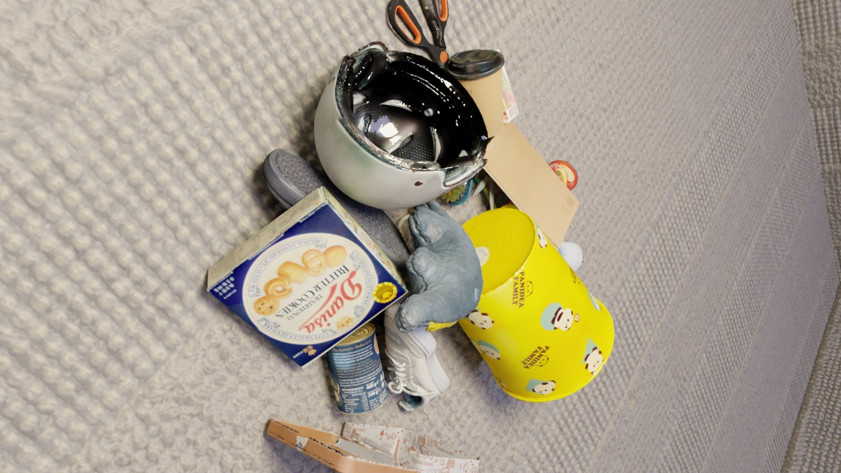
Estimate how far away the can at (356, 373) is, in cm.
85.7
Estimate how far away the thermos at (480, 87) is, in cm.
99.5
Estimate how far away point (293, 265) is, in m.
0.739
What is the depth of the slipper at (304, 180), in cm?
82.0
